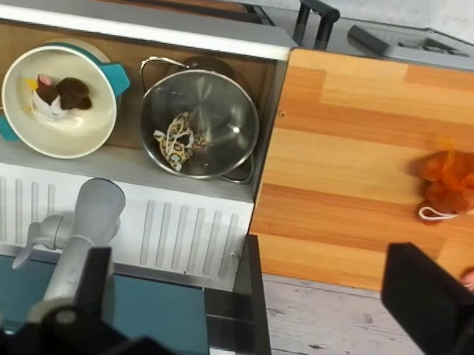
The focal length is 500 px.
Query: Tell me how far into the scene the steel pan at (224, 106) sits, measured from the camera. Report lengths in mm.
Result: I'd say 535 millimeters.
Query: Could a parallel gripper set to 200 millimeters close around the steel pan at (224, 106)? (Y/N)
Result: Y
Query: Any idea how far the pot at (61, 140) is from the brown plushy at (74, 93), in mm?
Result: Close to 55 millimeters.
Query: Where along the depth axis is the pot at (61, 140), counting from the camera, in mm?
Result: Roughly 557 millimeters from the viewpoint.
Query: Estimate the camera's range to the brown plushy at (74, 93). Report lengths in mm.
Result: The camera is 534 millimeters from the brown plushy at (74, 93).
